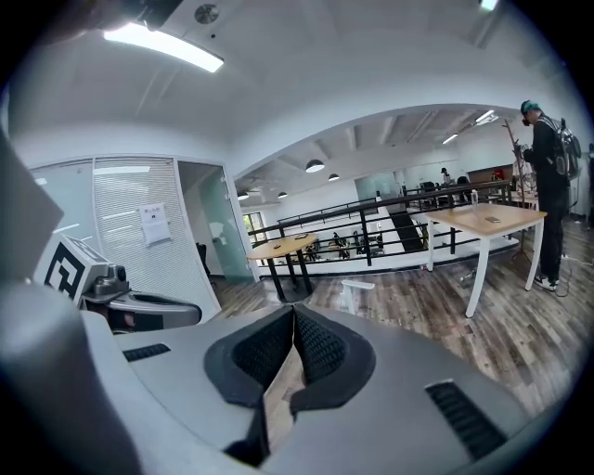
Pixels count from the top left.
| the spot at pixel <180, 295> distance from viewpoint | 141cm |
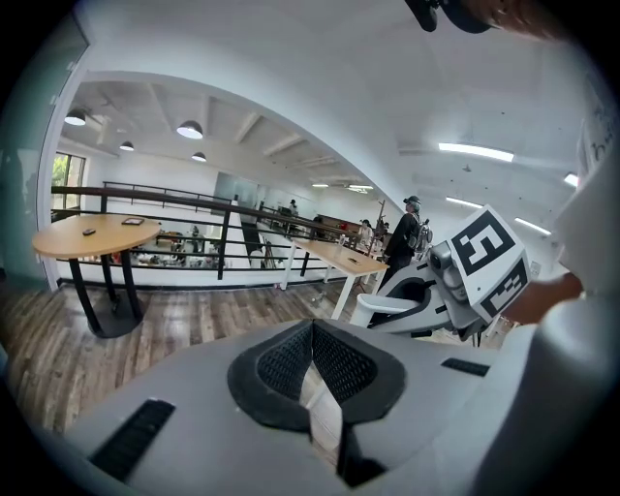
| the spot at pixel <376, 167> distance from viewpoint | 275cm |
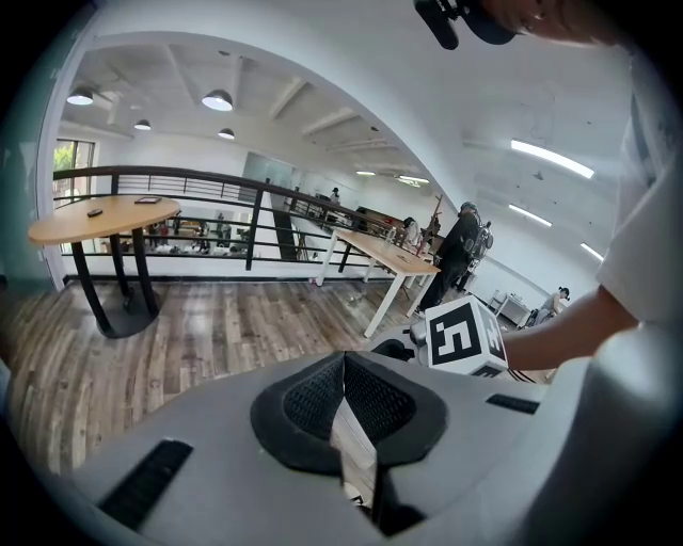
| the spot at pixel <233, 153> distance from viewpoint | 448cm |
